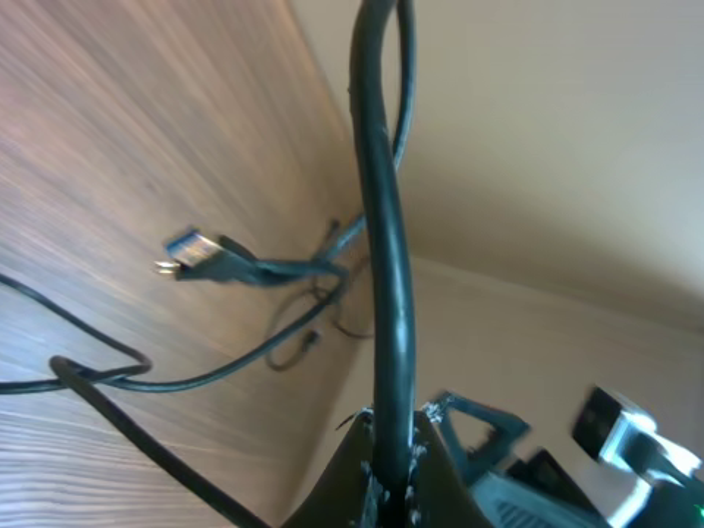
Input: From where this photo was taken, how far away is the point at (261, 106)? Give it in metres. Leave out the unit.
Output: 0.581
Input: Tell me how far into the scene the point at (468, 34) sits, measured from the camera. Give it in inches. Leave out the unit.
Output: 19.9
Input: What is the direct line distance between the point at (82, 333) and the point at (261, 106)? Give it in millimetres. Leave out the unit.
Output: 314
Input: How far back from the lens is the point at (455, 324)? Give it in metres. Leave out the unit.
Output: 0.993
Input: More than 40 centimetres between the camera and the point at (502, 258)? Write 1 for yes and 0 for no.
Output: 1
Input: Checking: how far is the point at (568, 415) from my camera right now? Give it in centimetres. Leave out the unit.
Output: 84.7
